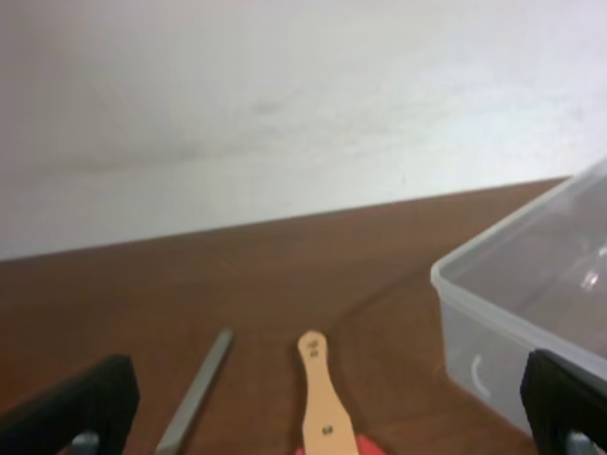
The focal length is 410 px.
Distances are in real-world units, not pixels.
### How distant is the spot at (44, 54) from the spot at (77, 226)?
24.6 cm.

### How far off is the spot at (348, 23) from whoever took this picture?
53.1 cm.

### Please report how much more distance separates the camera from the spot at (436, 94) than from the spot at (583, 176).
18.9 cm.

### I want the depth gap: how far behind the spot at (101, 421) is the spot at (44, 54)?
46.7 cm.

